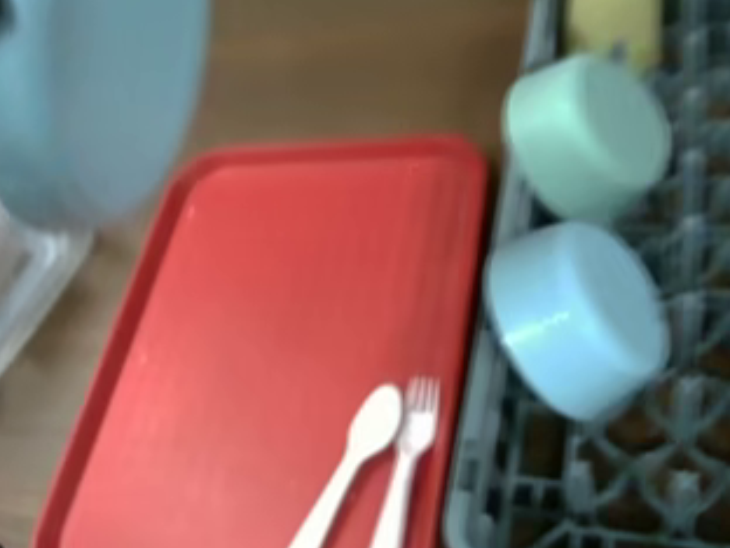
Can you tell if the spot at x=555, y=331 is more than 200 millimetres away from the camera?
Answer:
yep
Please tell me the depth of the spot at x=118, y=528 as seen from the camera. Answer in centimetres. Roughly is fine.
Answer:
55 centimetres
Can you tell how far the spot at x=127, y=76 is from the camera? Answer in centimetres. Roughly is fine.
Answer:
33 centimetres
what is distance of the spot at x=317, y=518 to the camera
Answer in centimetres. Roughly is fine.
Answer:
50 centimetres
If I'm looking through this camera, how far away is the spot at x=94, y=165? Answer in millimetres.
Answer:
314 millimetres
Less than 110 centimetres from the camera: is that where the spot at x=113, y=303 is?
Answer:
yep
